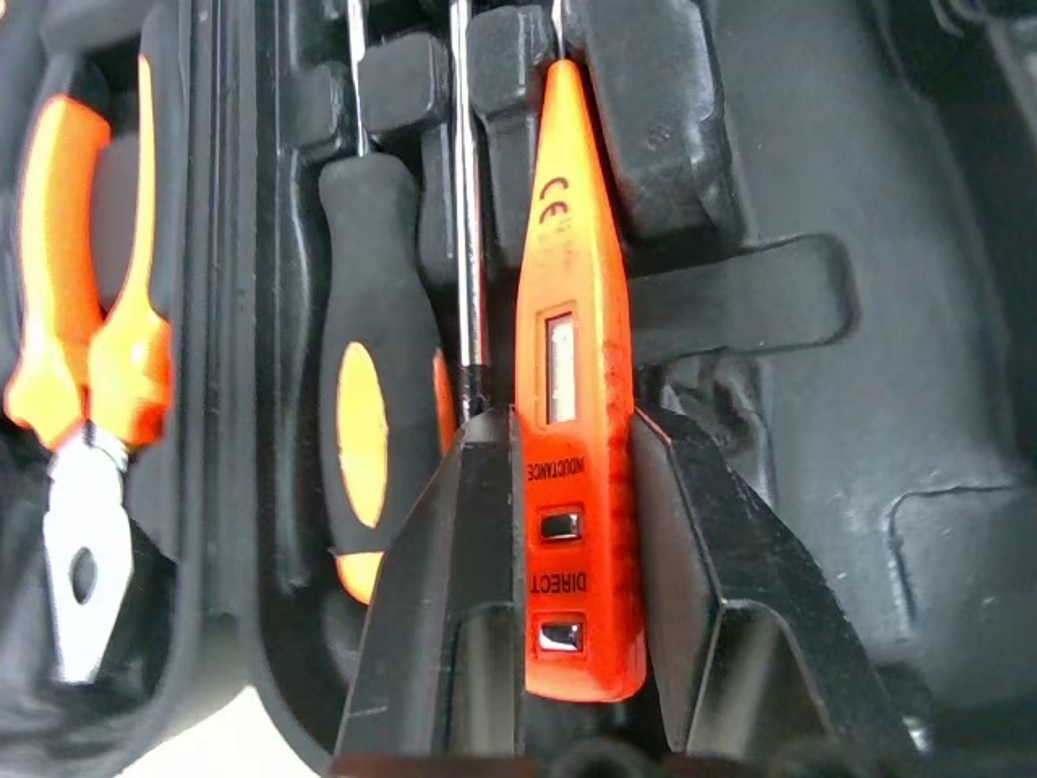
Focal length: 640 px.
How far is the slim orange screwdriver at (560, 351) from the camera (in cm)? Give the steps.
True span ≈ 1.8 cm
Edge pixels: (517, 353), (630, 349)
Span in pixels = √((630 - 517)² + (353 - 349)²) = 113 px
Depth = focal length · true span / span in pixels = 640 · 1.8 / 113 = 10.2 cm
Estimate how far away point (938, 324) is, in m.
0.101
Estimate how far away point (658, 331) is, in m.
0.110
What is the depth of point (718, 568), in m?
0.064
